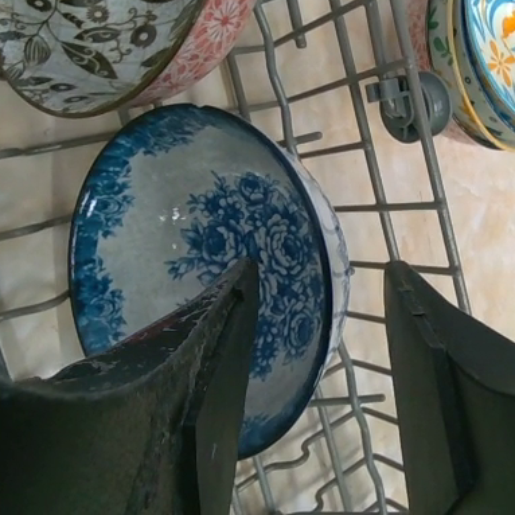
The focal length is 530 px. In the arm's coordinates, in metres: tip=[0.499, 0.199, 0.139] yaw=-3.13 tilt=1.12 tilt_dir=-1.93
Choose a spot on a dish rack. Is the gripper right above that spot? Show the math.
Dish rack: pixel (357, 480)
Going straight down, the gripper lands at: (321, 268)
Gap right in the picture ≈ 0.115 m
Gap up in the picture ≈ -0.121 m
Picture right, in the arm's axes = (cos(yaw), sin(yaw)) = (cos(-3.13), sin(-3.13)) = (-1.000, -0.012)
Picture up, in the arm's axes = (-sin(yaw), cos(yaw)) = (0.012, -1.000)
Move = gap right × picture right + gap up × picture up = 0.115 × (-1.000, -0.012) + (-0.121) × (0.012, -1.000) = (-0.116, 0.120) m
New position = tip + move = (0.499, 0.199) + (-0.116, 0.120) = (0.383, 0.319) m
Length of the move = √((-0.116)² + 0.120²) = 0.167 m
Lined up (within 0.02 m)? 0.167 ≥ 0.02, so no
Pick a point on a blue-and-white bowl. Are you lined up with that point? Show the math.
Blue-and-white bowl: pixel (190, 192)
Going straight down, the gripper lands at: (321, 268)
Gap right in the picture ≈ -0.005 m
Gap up in the picture ≈ 0.029 m
Picture right, in the arm's axes = (cos(yaw), sin(yaw)) = (cos(-3.13), sin(-3.13)) = (-1.000, -0.012)
Picture up, in the arm's axes = (-sin(yaw), cos(yaw)) = (0.012, -1.000)
Move = gap right × picture right + gap up × picture up = -0.005 × (-1.000, -0.012) + 0.029 × (0.012, -1.000) = (0.005, -0.029) m
New position = tip + move = (0.499, 0.199) + (0.005, -0.029) = (0.504, 0.170) m
Length of the move = √(0.005² + (-0.029)²) = 0.029 m
Lined up (within 0.02 m)? 0.029 ≥ 0.02, so no
